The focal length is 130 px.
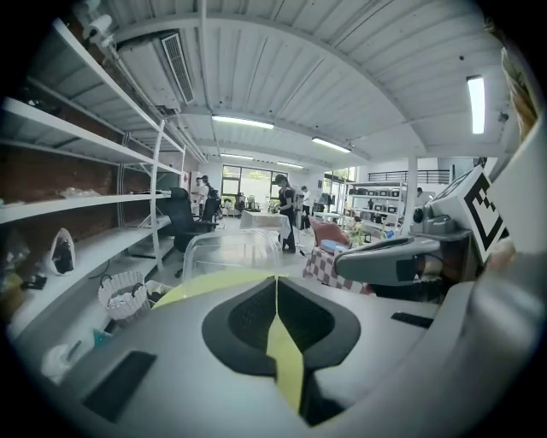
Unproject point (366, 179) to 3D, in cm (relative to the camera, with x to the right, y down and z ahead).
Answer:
(419.7, -169.5, 515.8)

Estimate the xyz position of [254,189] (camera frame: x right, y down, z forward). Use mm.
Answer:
(-840, -1060, 5092)

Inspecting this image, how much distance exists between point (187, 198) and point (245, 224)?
1042 millimetres

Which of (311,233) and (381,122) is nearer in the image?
(381,122)

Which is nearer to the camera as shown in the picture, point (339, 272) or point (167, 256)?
point (339, 272)

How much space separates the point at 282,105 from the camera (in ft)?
6.96

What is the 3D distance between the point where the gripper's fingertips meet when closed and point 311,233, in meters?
4.40

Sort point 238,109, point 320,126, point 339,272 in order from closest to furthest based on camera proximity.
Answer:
point 339,272, point 238,109, point 320,126

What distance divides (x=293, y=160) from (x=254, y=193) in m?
2.04

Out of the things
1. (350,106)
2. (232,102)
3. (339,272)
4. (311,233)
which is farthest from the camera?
(311,233)

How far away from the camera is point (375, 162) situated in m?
3.58

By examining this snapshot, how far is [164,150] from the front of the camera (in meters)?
1.88

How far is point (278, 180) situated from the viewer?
8.352 ft

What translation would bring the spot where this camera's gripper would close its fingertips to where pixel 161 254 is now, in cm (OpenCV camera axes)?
(-172.0, 52.7, 142.3)

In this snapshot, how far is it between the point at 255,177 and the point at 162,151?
344.0 cm

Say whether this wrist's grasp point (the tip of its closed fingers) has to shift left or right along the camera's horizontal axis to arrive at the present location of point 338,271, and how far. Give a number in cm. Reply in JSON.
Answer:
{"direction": "right", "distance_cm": 5.9}

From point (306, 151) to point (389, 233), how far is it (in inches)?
170.92

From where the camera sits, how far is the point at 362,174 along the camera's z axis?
201.96 inches

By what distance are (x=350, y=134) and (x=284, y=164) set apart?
280.0 centimetres

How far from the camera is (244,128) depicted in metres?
3.13

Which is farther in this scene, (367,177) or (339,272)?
(367,177)

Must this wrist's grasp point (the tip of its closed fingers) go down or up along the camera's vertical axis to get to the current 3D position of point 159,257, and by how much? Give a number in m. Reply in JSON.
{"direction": "down", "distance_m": 0.514}

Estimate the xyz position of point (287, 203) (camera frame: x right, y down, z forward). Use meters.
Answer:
(0.247, -0.256, 2.577)

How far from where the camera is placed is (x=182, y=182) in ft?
7.41

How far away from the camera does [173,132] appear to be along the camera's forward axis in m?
2.27

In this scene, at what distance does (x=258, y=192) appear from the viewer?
5134mm

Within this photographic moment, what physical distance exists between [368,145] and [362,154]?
1.631ft
